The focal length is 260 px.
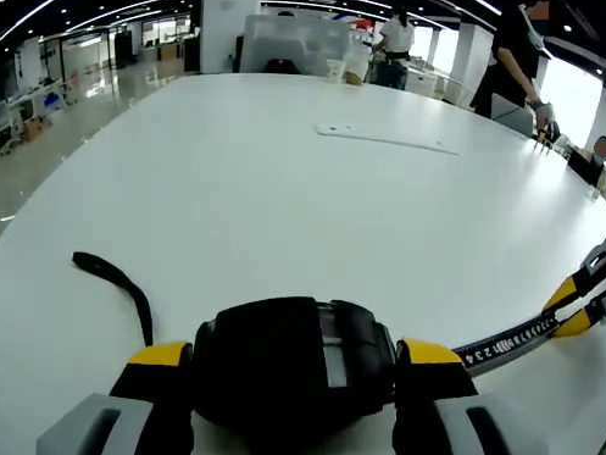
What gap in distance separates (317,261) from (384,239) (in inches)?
2.93

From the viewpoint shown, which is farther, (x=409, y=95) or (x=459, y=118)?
(x=409, y=95)

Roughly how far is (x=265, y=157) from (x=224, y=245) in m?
0.164

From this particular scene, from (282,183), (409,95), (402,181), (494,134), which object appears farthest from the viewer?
(409,95)

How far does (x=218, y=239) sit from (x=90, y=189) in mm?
221

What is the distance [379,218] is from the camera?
0.865 feet

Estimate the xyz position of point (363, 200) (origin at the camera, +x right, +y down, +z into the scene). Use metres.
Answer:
(0.069, -0.030, 0.285)

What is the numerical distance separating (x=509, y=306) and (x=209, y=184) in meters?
0.351

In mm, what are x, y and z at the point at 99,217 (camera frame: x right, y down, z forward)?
(-227, -10, 221)

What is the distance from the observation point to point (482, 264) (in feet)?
0.750

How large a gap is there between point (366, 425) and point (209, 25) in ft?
18.290

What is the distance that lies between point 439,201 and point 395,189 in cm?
6.4

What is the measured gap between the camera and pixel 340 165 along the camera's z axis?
0.343 meters

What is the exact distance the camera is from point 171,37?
3.757 metres

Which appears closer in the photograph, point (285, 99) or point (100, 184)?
point (100, 184)

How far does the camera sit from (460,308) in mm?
187

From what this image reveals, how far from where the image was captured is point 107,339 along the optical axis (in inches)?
5.14

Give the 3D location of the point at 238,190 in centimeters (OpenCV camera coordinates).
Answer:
(-7.1, -4.0, 27.6)

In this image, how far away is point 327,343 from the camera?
75 mm

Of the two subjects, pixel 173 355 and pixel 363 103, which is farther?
pixel 363 103

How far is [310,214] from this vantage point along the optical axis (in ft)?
0.847

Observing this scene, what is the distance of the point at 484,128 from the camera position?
774 millimetres

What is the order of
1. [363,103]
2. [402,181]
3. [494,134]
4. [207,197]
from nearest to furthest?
[207,197] → [402,181] → [363,103] → [494,134]
